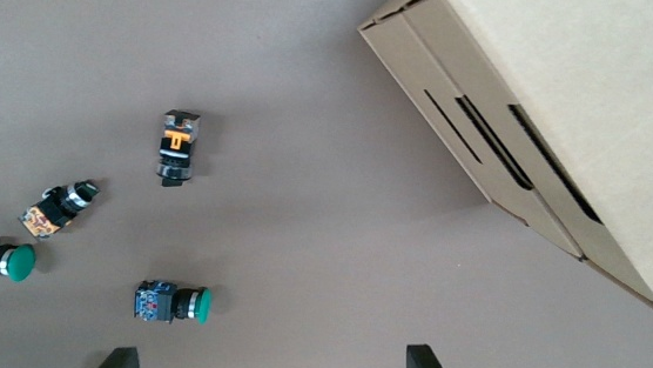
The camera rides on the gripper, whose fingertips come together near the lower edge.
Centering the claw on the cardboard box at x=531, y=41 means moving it 12.3cm right and 12.4cm up.
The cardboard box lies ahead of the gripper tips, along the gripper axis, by 7.1cm.
